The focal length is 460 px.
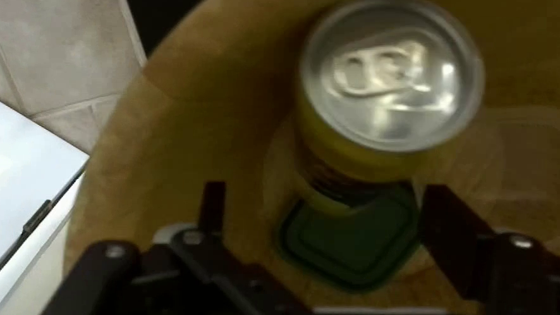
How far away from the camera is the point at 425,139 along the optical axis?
0.163m

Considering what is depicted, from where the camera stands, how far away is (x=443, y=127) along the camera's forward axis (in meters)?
0.163

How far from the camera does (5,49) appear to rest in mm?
966

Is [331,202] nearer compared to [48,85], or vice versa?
[331,202]

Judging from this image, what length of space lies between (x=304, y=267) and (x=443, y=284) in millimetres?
95

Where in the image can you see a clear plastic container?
[542, 178]

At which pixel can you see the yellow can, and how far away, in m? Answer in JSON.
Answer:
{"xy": [389, 80], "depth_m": 0.164}

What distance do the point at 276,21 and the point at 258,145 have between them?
13.1 centimetres

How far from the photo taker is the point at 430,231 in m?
0.161

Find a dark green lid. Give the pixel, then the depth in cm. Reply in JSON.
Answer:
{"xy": [353, 248], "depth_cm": 31.6}

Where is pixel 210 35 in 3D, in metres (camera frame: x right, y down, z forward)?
(-0.020, -0.035, 0.132)

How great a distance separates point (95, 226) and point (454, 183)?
9.08 inches

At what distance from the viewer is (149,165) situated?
0.501ft

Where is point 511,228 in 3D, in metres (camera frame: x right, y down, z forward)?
(0.144, 0.044, 0.307)

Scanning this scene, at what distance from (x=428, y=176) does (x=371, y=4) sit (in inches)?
6.61

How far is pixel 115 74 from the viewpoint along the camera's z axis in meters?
1.007

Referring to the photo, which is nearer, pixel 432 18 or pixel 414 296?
pixel 432 18

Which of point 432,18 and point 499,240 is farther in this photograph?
point 432,18

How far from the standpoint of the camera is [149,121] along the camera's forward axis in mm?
138

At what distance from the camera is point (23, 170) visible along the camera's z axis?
867 millimetres
